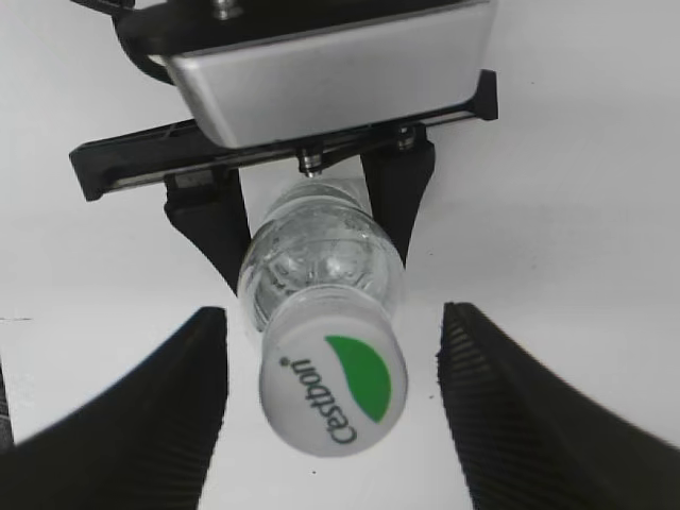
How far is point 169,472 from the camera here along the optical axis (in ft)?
0.27

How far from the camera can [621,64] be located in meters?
0.28

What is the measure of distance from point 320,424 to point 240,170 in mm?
191

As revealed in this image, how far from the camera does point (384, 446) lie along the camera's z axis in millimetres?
306

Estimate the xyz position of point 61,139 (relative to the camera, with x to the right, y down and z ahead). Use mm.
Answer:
(-144, -49, 268)

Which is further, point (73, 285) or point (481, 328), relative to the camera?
point (73, 285)

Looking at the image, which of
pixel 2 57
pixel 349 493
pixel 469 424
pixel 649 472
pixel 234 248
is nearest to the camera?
pixel 649 472

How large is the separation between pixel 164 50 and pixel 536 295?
25.0 centimetres

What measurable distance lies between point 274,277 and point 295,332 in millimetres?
49

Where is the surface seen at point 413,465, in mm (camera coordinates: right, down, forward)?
(42, 136, 309)

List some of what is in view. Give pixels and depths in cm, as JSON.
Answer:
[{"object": "white cap", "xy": [333, 388], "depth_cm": 10.5}]

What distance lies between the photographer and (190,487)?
0.09 meters

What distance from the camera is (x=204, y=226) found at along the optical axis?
0.19 metres

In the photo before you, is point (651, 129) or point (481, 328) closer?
point (481, 328)

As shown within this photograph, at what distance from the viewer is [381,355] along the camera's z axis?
105 millimetres

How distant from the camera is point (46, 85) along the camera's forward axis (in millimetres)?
264

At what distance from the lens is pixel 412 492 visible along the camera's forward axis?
312 millimetres
